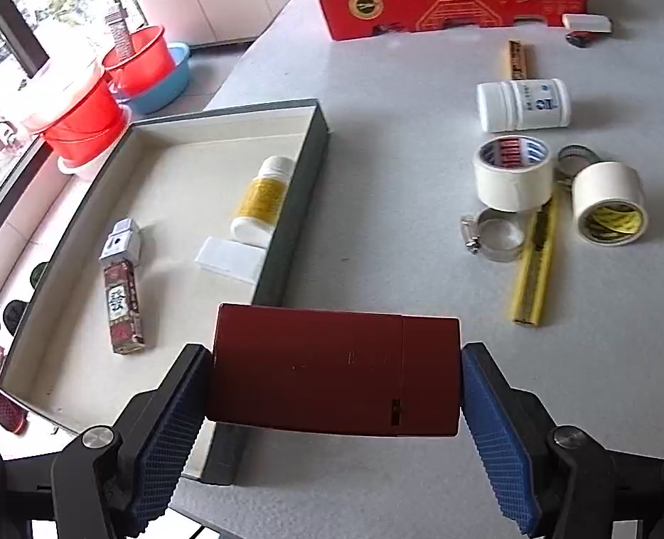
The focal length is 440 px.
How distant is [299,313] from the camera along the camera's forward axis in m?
0.12

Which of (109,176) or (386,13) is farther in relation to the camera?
(386,13)

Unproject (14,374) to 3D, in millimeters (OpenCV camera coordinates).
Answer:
(-249, 88, 273)

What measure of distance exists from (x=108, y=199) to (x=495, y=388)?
0.38 meters

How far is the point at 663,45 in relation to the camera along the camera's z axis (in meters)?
0.32

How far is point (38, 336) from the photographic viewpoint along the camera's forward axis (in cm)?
29.9

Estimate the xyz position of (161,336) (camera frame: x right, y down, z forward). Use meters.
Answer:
(-0.118, 0.048, 0.286)

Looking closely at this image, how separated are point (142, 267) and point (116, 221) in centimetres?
7.3

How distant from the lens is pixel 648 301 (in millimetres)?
215

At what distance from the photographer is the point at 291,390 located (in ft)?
0.35

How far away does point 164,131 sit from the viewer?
38.7 centimetres

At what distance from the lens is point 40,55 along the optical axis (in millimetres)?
1180

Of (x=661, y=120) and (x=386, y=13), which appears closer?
(x=661, y=120)

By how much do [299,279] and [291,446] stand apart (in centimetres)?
10.9

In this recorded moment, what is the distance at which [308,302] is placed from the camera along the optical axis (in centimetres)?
27.8

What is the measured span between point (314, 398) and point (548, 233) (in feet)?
0.68

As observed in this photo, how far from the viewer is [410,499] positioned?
20.2cm

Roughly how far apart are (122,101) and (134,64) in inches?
6.16

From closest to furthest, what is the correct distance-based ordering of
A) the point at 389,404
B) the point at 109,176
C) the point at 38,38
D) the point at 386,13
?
the point at 389,404, the point at 109,176, the point at 386,13, the point at 38,38

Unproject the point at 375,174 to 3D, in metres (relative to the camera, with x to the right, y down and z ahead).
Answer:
(0.033, -0.071, 0.320)

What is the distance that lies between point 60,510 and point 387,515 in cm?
18.4

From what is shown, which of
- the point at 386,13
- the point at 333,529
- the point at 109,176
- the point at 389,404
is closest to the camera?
the point at 389,404

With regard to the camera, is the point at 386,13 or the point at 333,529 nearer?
the point at 333,529
